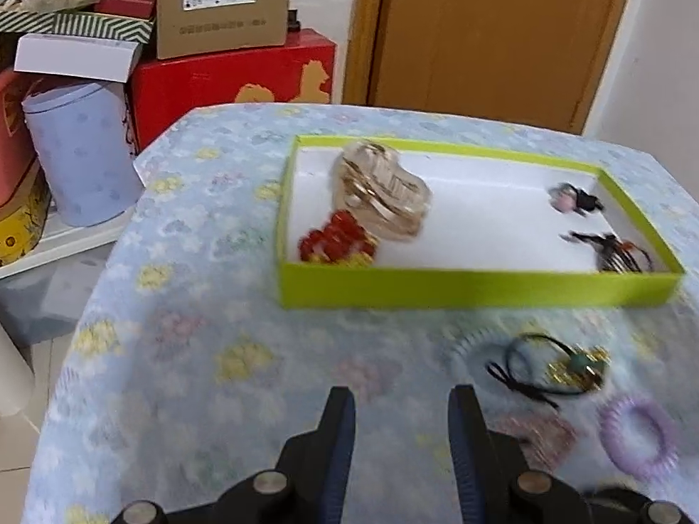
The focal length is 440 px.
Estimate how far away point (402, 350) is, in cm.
22.9
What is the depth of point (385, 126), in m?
0.430
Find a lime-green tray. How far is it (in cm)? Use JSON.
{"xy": [304, 283], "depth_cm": 22.6}
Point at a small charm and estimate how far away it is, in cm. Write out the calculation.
Pixel: (343, 242)
Edge pixels: (307, 234), (377, 241)
Size in the image = sqrt((377 - 307)**2 + (241 - 234)**2) = 70 px
Actual size ~ 4.4 cm
Distance = focal length * actual size / size in the image = 440 * 4.4 / 70 = 27.7 cm
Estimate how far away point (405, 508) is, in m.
0.168
